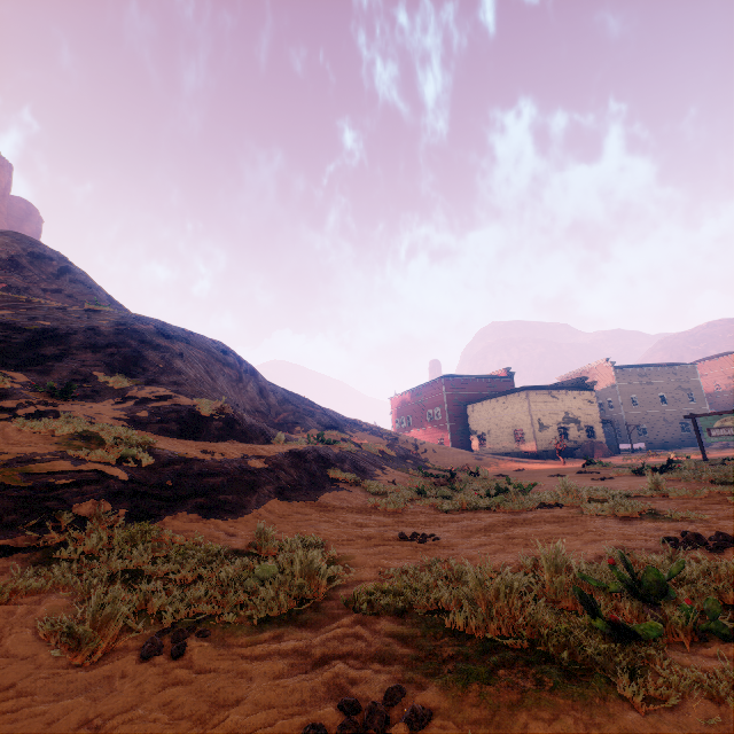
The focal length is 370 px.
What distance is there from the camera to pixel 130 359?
563 inches

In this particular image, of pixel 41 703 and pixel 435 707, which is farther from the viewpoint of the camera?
pixel 41 703

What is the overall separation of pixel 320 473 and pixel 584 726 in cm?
912

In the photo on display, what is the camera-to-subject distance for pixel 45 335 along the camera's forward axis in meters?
13.3

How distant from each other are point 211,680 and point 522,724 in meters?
1.67

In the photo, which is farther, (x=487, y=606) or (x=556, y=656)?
(x=487, y=606)

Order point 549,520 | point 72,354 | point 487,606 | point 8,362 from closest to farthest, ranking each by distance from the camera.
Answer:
point 487,606
point 549,520
point 8,362
point 72,354

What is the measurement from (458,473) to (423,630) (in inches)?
785

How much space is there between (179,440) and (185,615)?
693cm

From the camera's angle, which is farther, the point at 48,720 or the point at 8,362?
the point at 8,362

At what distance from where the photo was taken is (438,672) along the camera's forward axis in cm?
206

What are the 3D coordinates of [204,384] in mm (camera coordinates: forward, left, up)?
(17016, 7524, -824)

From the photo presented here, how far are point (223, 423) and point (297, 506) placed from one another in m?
5.33

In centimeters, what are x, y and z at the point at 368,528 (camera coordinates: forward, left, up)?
(604, -3, -265)

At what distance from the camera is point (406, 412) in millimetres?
57031

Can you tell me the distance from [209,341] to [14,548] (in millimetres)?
21434

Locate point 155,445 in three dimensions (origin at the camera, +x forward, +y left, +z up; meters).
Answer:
(7.98, 4.60, -1.71)

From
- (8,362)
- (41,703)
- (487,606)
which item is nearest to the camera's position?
(41,703)

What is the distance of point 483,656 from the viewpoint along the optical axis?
7.14 ft

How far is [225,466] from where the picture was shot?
759 cm

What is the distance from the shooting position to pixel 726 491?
25.4 feet

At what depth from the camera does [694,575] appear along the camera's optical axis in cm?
286

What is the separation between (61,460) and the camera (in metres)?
5.77
